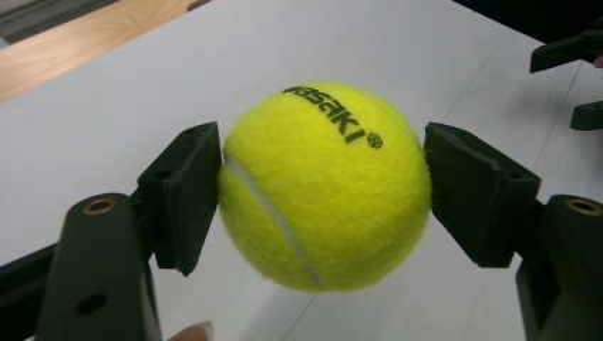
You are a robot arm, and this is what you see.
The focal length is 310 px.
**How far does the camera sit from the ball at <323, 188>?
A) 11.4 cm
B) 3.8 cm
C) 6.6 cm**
C

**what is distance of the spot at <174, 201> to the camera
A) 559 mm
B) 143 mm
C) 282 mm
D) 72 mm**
D

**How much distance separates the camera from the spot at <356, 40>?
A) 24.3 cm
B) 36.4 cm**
B

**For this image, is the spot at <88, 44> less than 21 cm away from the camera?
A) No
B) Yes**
A

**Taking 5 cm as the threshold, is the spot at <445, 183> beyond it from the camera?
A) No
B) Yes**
B

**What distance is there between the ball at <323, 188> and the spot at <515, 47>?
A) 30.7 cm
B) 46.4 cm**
B

